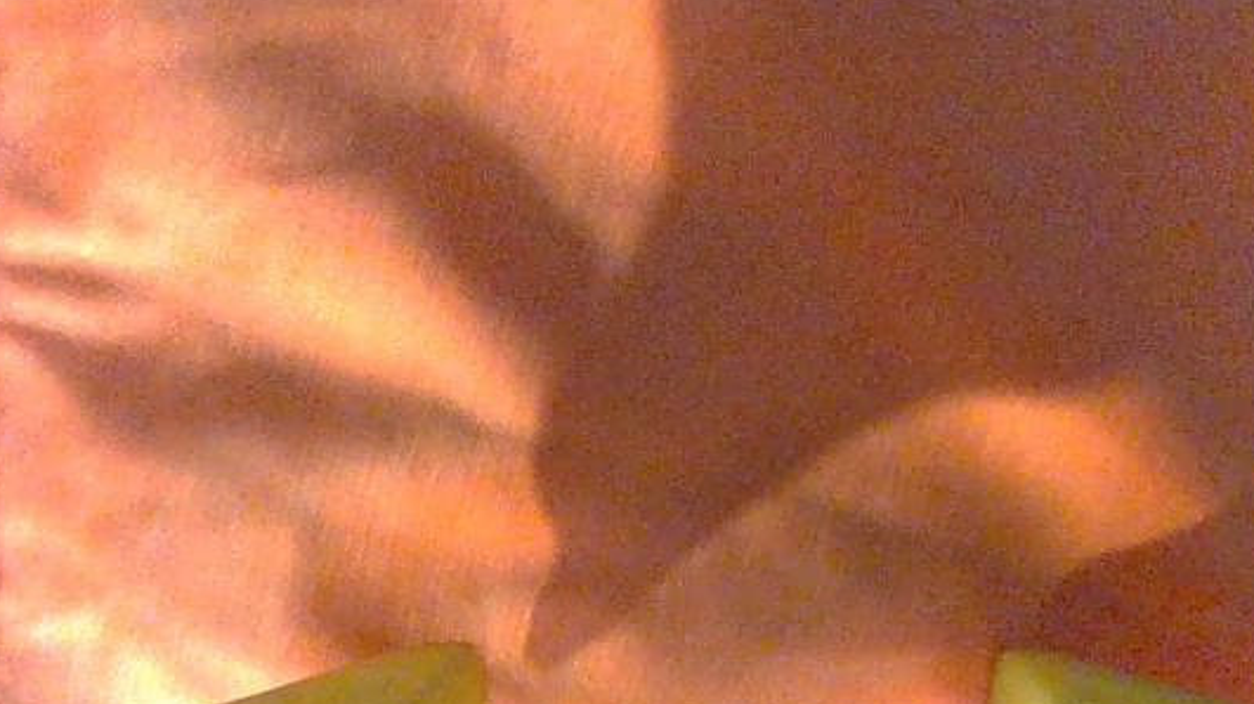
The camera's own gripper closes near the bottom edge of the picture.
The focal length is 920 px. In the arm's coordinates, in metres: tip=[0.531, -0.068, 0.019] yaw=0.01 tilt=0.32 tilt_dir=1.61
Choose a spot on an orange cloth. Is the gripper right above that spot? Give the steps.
Orange cloth: at (898, 246)
Where the gripper would land: (735, 673)
Offset right in the image ≈ 0.015 m
Offset up in the image ≈ 0.045 m
Image right, in the arm's axes = (cos(yaw), sin(yaw)) = (cos(0.01), sin(0.01)) = (1.000, 0.010)
Image up, in the arm's axes = (-sin(yaw), cos(yaw)) = (-0.010, 1.000)
Move = offset right * image right + offset up * image up = 0.015 * (1.000, 0.010) + 0.045 * (-0.010, 1.000) = (0.015, 0.045) m
Target = tip + move = (0.531, -0.068) + (0.015, 0.045) = (0.546, -0.023) m
Length of the move = sqrt(0.015^2 + 0.045^2) = 0.047 m
Lined up (within 0.02 m)? 0.047 >= 0.02, so no
